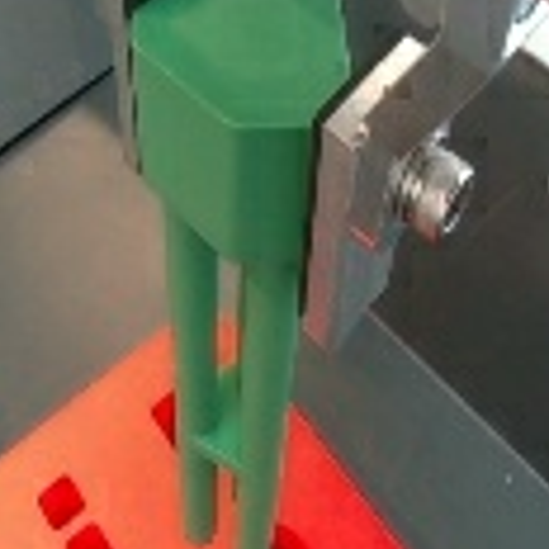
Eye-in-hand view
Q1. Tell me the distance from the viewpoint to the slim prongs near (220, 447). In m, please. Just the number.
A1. 0.197

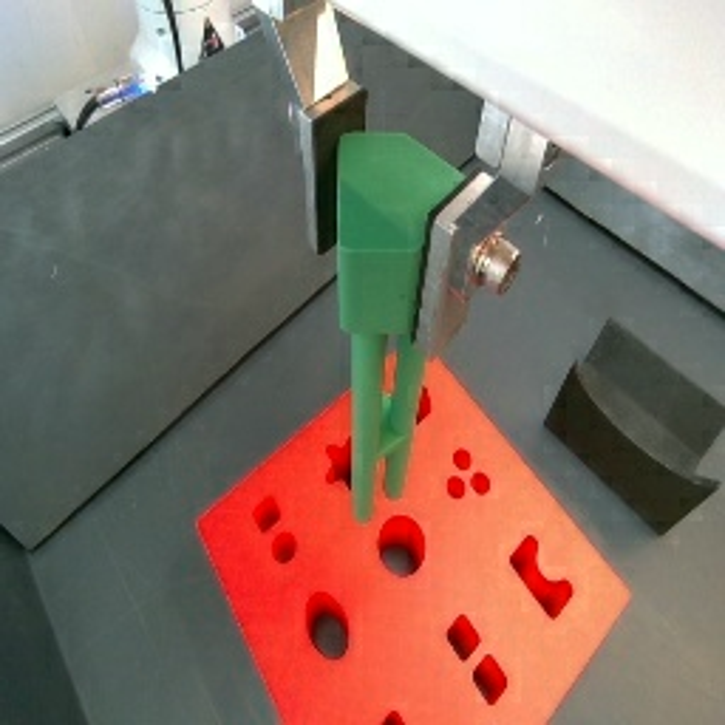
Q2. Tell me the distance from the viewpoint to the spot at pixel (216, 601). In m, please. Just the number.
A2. 0.357

